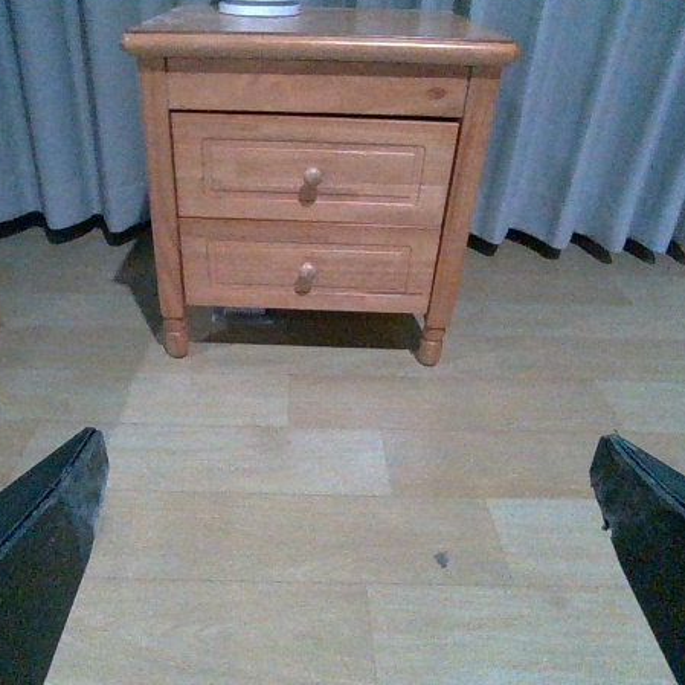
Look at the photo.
What is the longest dimension of the drawer at 250,167? (Unit: centimetres)
36.4 centimetres
Is the width of the drawer at 250,167 above 21 centimetres? Yes or no?
no
Can you tell how far the drawer at 250,167 is from the camera? (Unit: centimetres)
81.3 centimetres
Straight-line distance, the nightstand at 318,136 to the drawer at 250,167? (Unit: centimetres)
9.8 centimetres
